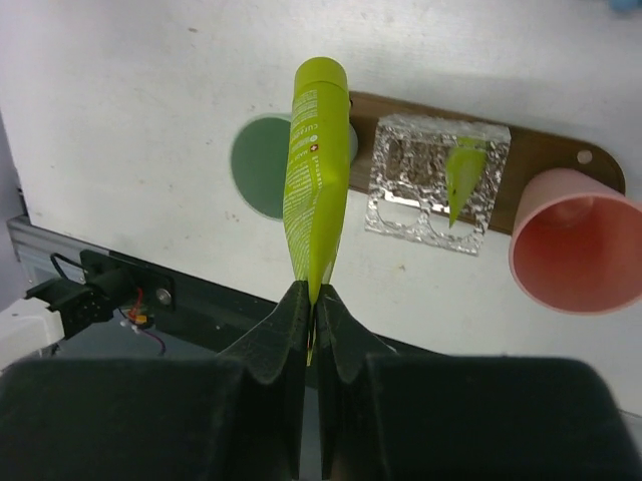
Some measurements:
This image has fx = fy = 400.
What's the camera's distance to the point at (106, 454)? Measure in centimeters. 2.8 centimeters.
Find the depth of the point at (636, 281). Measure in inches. 10.1 inches.
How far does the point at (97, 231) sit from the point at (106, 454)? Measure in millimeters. 737 millimeters.
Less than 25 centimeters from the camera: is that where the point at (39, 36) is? No.
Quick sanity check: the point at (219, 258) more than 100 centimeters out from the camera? No.
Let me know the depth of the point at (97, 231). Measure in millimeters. 670 millimeters.
